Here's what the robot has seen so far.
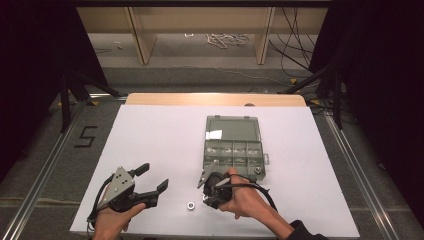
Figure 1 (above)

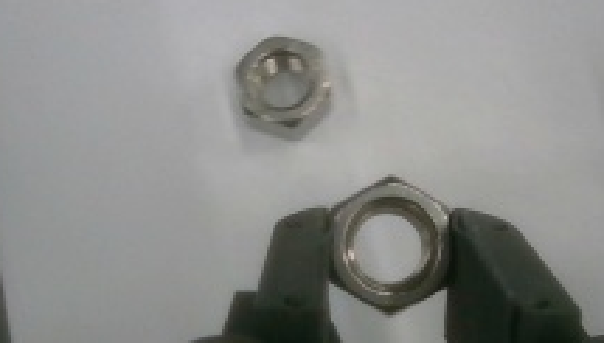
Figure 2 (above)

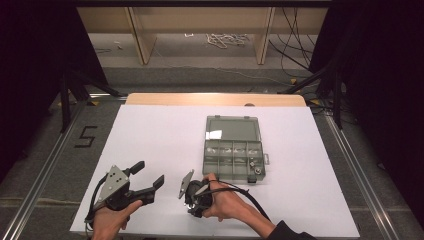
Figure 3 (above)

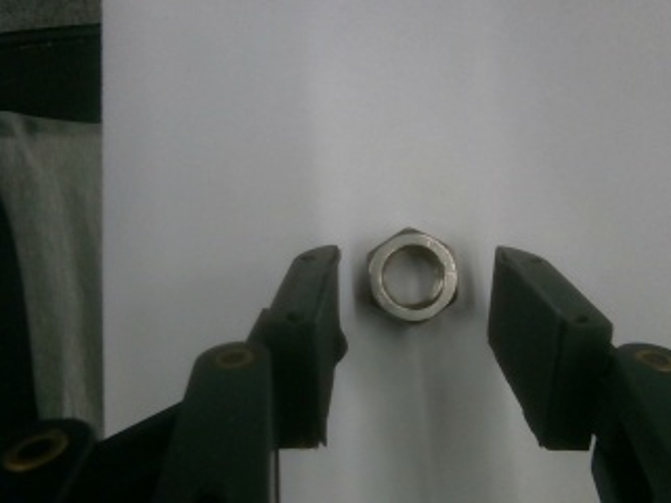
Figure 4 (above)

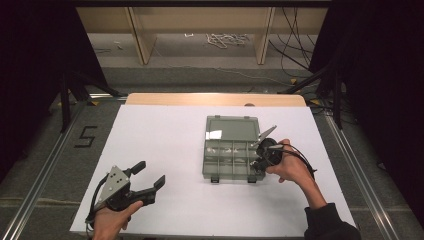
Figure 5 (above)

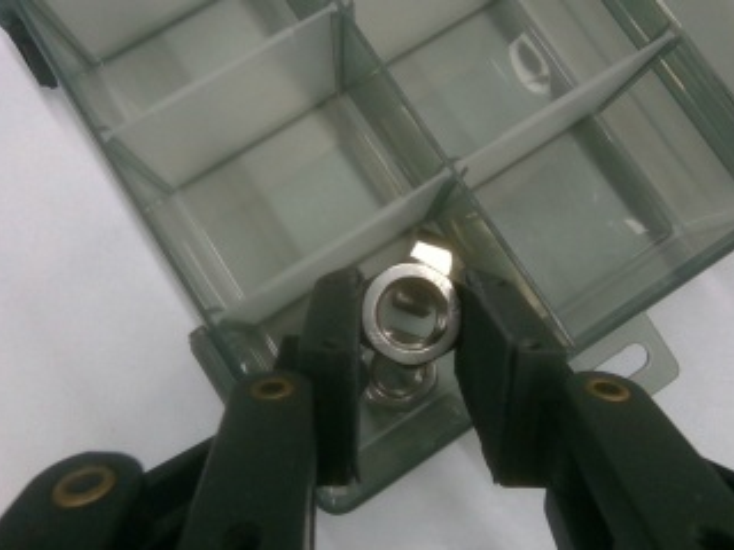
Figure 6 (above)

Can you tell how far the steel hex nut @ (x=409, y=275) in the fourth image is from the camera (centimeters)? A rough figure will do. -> Close to 12 centimeters.
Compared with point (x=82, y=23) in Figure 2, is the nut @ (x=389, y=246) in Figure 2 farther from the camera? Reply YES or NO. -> NO
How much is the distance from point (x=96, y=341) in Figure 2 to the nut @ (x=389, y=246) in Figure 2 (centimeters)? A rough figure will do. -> 7 centimeters or so.
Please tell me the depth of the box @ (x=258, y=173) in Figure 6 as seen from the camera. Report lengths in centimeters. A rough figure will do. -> Looks like 15 centimeters.
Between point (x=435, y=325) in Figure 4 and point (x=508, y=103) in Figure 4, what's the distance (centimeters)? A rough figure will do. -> Looks like 6 centimeters.
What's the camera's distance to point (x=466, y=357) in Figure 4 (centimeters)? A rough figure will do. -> About 11 centimeters.
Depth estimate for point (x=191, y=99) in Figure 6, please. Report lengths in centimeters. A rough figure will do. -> Roughly 11 centimeters.
